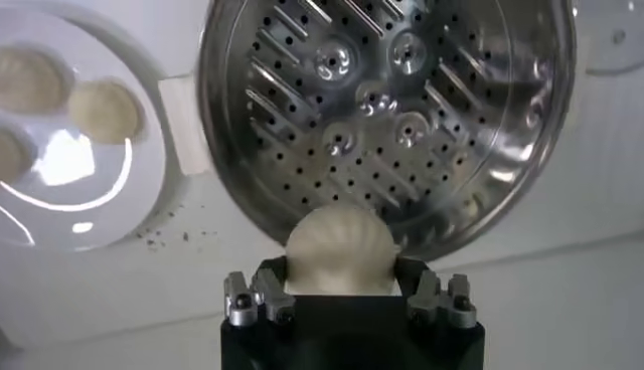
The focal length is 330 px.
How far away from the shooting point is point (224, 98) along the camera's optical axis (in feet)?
0.925

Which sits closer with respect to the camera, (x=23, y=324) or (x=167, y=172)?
(x=167, y=172)

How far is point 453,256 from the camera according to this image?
568 millimetres

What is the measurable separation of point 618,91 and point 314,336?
23.23 inches

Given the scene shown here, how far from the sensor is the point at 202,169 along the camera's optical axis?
0.880 ft

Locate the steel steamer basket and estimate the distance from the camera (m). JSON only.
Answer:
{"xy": [403, 90], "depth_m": 0.311}

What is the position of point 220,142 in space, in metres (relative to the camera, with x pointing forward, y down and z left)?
(0.271, -0.036, 0.086)

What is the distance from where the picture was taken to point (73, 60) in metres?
0.401

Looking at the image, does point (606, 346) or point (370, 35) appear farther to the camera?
point (606, 346)

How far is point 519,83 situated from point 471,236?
5.67 inches

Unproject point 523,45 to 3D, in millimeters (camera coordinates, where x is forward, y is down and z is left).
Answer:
(279, -120, -169)

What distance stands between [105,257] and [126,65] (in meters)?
0.303

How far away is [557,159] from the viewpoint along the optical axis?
0.513m

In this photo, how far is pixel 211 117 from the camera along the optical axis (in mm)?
256

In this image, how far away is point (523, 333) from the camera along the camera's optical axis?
45.4cm

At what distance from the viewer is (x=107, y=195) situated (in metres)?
0.471

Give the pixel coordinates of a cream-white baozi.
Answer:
(341, 249)

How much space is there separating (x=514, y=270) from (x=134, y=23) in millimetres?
688

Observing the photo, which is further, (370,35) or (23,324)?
(23,324)
